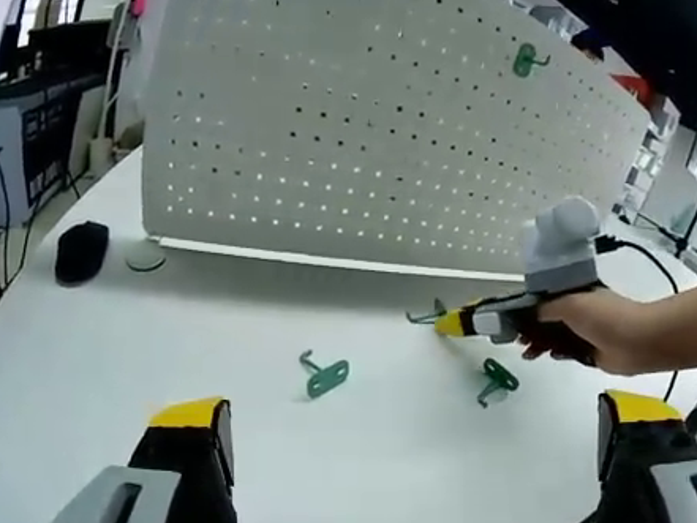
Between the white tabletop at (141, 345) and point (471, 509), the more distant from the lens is the white tabletop at (141, 345).
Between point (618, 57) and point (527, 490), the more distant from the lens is point (618, 57).
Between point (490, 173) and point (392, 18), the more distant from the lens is point (490, 173).
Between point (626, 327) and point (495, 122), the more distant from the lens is point (495, 122).
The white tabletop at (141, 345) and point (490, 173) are 43 cm apart.
